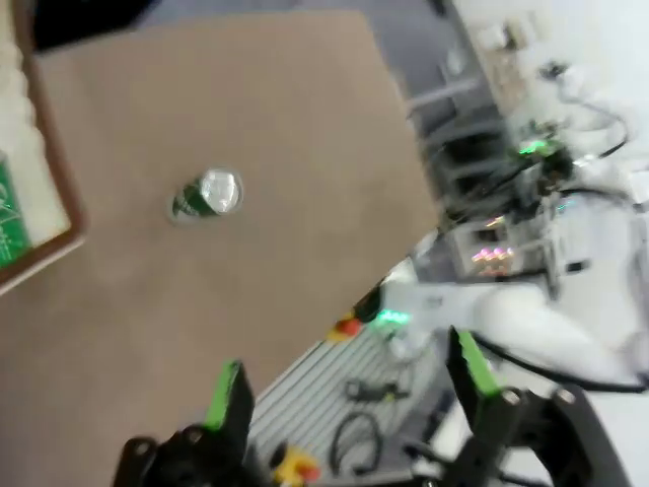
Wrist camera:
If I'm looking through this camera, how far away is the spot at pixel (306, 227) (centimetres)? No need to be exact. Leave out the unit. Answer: 64
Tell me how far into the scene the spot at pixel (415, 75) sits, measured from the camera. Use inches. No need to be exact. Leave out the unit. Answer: 108
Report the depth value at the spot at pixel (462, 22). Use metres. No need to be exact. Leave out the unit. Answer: 3.61
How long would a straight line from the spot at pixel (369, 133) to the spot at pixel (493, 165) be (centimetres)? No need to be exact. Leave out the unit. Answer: 193
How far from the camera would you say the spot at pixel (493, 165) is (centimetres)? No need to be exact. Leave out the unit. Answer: 235
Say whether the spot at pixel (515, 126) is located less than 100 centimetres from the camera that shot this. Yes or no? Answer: no
